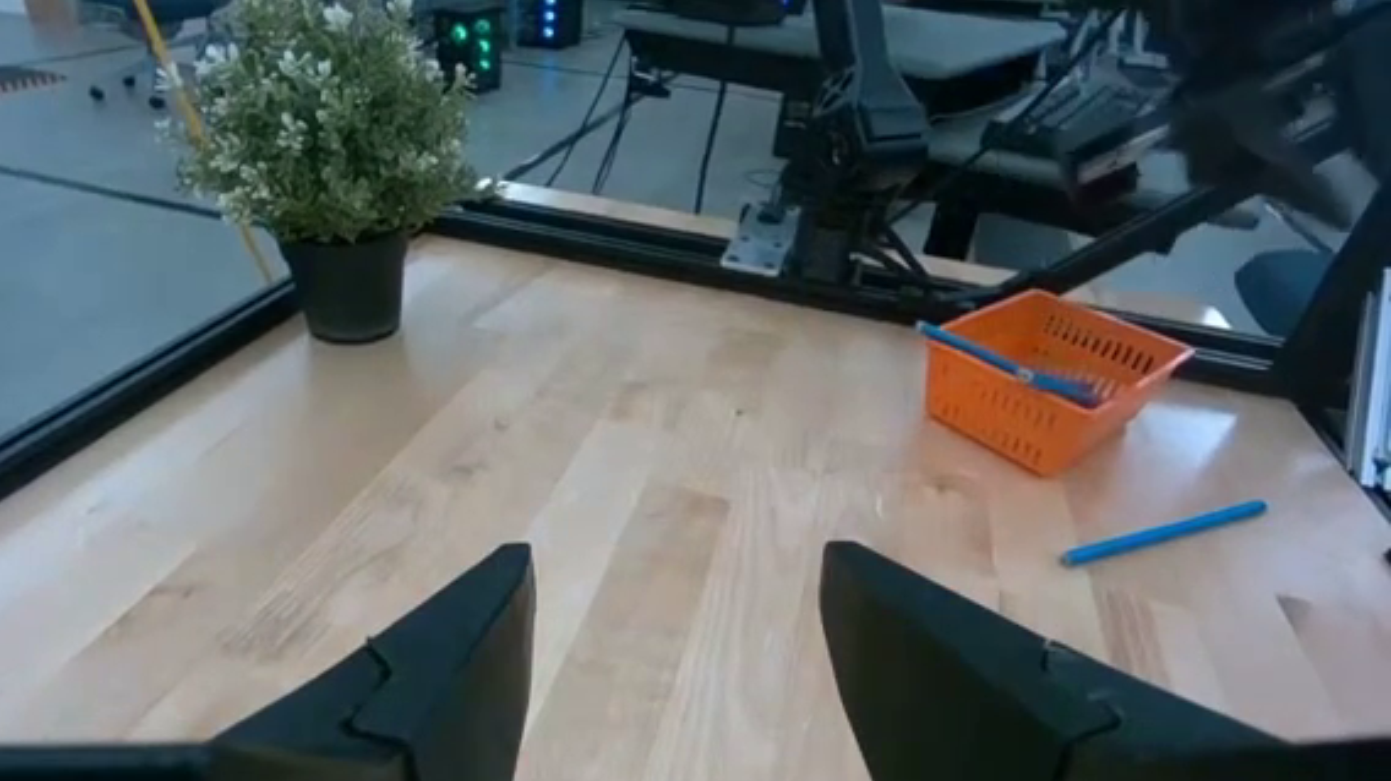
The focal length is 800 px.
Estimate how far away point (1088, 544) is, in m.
0.422
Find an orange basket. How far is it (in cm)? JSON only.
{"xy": [1066, 341], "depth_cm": 57.7}
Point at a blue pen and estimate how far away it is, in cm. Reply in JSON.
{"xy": [1100, 549], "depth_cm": 42.0}
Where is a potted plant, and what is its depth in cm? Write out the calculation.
Pixel: (326, 155)
Edges: (182, 170), (471, 170)
Apparent span = 471 − 182 = 289 px
True span ≈ 16.6 cm
Distance from the camera = focal length × true span ÷ apparent span = 800 × 16.6 ÷ 289 = 46.0 cm
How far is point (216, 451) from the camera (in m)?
0.442
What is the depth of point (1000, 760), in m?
0.067
